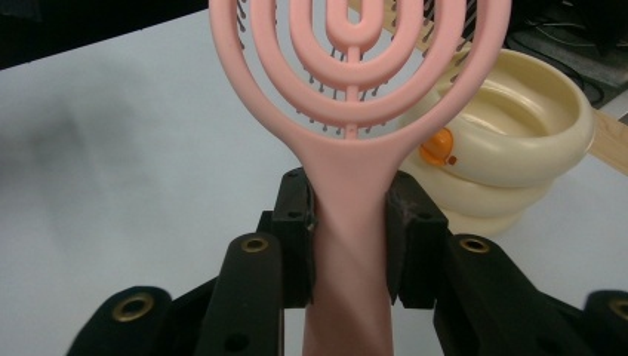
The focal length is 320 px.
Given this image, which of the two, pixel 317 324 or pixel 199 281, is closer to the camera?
pixel 317 324

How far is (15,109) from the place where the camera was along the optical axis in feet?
1.037

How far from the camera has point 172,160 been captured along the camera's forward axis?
0.275 metres

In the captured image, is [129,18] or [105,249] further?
[129,18]

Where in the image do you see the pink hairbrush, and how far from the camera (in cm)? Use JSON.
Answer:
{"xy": [356, 149], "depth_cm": 7.3}

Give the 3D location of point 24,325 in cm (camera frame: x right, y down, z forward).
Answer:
(-17.9, 9.2, 19.8)

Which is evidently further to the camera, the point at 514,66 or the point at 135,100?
the point at 135,100

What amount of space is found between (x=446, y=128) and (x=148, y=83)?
1.006ft

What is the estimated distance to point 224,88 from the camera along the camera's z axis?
333mm

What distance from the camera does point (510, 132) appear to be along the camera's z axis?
222 millimetres

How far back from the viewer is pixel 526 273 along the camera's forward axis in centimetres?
21.6

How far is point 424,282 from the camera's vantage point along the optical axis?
69 millimetres

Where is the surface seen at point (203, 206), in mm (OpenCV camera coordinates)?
(-85, 23, 248)

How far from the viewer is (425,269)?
0.223ft

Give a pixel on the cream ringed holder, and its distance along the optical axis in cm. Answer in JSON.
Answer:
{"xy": [511, 156], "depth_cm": 15.7}

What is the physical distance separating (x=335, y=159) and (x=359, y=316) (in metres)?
0.037

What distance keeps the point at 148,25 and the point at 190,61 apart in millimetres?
158

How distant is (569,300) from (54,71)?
0.512 m

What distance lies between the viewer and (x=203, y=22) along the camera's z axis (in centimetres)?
41.0
